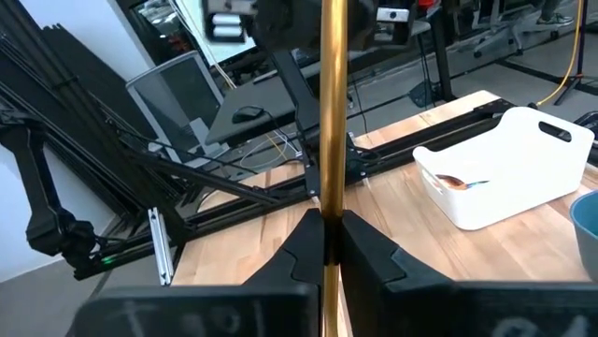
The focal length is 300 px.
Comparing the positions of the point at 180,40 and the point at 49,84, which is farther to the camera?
the point at 180,40

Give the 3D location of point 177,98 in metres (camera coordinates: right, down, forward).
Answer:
(-0.763, -0.416, 1.816)

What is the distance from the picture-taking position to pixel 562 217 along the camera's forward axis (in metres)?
0.391

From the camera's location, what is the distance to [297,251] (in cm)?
7.2

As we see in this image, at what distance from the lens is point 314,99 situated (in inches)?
22.80

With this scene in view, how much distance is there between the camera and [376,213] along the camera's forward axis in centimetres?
52.4

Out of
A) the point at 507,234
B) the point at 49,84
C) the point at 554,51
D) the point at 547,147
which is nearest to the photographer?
the point at 507,234

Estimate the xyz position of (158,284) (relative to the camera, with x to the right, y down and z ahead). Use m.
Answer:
(-0.287, 0.227, 0.589)

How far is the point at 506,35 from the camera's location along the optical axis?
284.0 cm

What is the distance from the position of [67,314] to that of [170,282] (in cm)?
210.6

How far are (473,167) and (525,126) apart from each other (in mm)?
97

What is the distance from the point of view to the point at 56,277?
8.131 feet

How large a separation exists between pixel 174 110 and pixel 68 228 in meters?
1.314

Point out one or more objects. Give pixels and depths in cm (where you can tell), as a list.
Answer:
- white bin [510,168]
- gold utensil [331,111]: 8.8 cm

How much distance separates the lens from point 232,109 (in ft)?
3.889

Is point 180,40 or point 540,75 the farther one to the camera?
point 180,40

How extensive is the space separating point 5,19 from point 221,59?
8.625ft

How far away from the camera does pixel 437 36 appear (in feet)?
7.510
